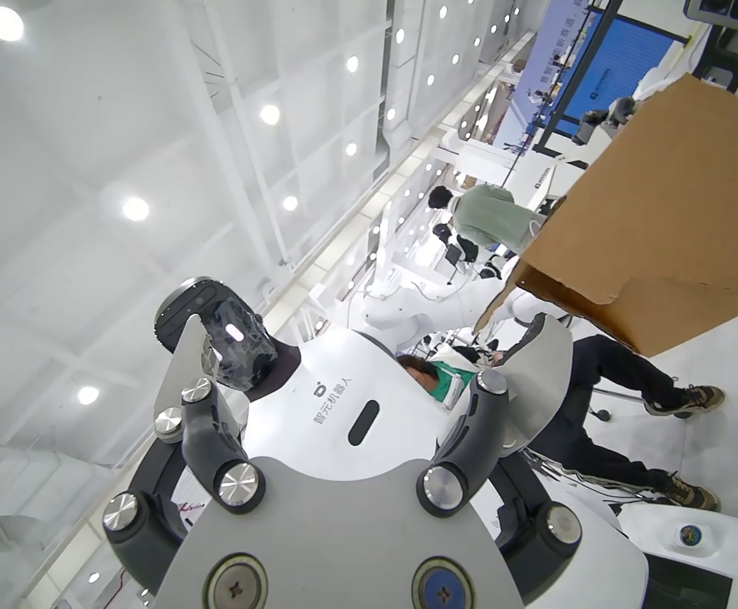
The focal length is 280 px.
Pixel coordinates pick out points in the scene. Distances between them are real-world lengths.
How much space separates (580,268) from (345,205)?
17.297 ft

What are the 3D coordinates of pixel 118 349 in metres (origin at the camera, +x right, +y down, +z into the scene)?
(-3.168, 0.795, 3.609)

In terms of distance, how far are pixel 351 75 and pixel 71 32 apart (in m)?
3.08

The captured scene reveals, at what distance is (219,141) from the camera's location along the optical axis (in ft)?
10.07

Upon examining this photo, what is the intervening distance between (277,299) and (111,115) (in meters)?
3.03

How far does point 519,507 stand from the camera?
7.0cm

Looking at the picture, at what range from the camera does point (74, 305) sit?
2991 mm

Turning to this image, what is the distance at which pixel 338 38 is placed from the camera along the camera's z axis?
3.36m

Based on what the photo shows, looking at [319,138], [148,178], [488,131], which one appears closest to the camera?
[148,178]

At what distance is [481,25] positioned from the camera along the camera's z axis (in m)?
4.85

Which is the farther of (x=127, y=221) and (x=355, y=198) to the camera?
(x=355, y=198)

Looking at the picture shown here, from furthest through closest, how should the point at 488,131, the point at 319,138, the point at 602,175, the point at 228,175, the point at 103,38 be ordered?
the point at 488,131 → the point at 319,138 → the point at 228,175 → the point at 103,38 → the point at 602,175

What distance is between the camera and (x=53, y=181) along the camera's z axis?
2.37 meters

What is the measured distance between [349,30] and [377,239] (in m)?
3.45

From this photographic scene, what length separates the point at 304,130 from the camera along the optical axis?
3.78 meters

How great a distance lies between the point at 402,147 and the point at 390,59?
150.9 cm

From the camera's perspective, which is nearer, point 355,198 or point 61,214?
point 61,214

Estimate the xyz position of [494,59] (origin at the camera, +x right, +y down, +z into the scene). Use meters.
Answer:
(3.193, -5.208, 5.793)

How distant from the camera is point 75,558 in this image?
132.82 inches

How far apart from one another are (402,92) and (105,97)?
412.6 centimetres

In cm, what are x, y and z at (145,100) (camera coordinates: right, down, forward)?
(-203.6, -186.5, 257.0)

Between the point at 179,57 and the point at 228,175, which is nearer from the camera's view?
the point at 179,57

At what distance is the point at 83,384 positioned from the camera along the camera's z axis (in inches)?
132.55
